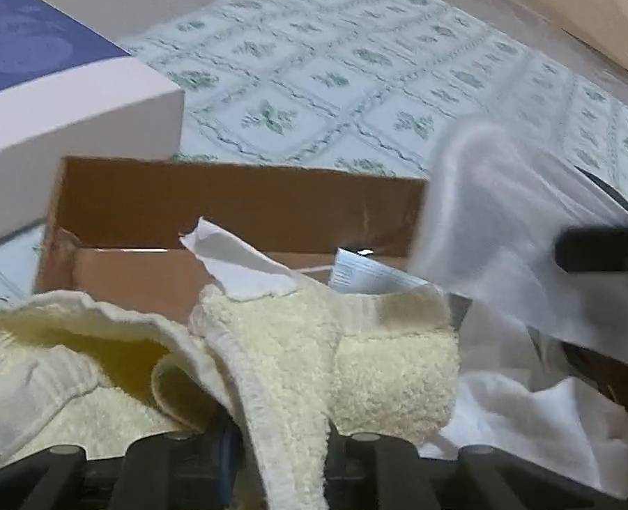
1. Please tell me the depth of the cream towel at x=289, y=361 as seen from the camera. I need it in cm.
12.1cm
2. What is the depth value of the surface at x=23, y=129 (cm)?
23.4cm
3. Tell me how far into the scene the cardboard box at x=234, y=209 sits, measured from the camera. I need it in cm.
26.4cm
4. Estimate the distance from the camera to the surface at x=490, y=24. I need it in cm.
87.4cm
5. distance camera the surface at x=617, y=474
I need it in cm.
19.3cm
